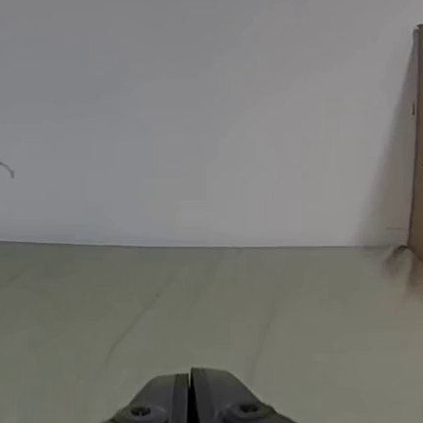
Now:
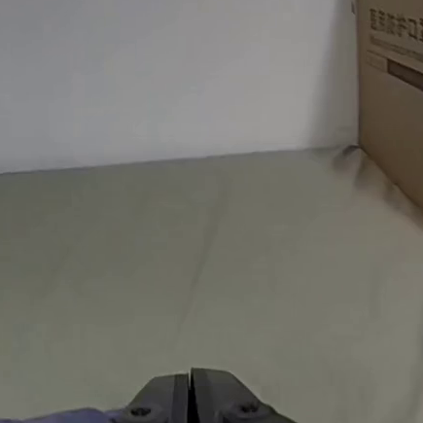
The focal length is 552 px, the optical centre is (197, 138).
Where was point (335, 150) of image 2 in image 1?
[386, 249]
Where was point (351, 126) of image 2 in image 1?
[402, 226]
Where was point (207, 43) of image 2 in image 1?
[269, 135]
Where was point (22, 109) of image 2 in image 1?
[79, 182]
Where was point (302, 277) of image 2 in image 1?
[357, 381]
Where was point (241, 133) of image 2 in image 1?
[294, 226]
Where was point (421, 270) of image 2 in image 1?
out of view
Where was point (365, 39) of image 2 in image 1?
out of view
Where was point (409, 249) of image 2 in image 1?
out of view
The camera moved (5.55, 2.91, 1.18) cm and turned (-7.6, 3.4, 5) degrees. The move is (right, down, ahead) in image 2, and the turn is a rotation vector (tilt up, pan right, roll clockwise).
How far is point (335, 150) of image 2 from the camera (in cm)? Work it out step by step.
Same point in image 1: (386, 249)
Lens distortion: too large to triangulate
Estimated depth ≈ 119.8 cm
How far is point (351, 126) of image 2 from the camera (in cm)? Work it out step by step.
Same point in image 1: (402, 226)
Lens distortion: too large to triangulate
Estimated depth ≈ 123.9 cm
